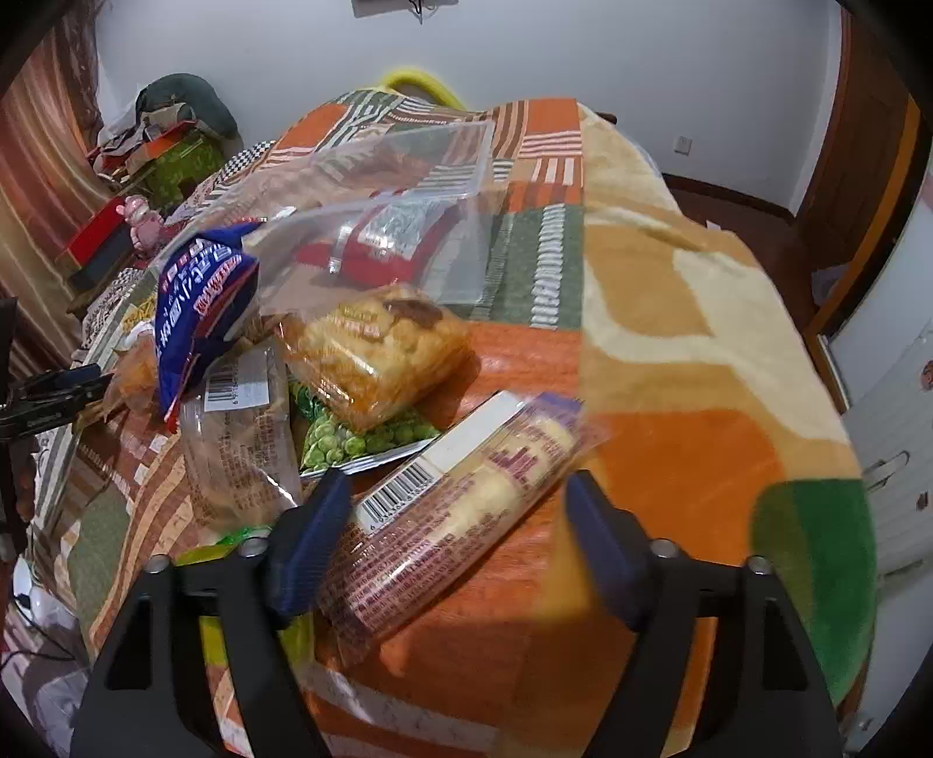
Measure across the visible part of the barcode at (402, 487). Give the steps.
Physical size ≈ 2.5 cm
Edge pixels: (367, 516), (427, 469)
Size in pixels = √((427 - 367)² + (516 - 469)²) = 76 px
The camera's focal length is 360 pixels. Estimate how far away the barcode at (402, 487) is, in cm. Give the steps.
Depth = focal length × physical size / size in pixels = 360 × 2.5 / 76 = 11.8 cm
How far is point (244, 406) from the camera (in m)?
0.134
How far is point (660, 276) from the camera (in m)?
0.198
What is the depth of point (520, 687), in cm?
8.2
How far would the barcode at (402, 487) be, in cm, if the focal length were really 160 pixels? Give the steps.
Depth = focal length × physical size / size in pixels = 160 × 2.5 / 76 = 5.3 cm
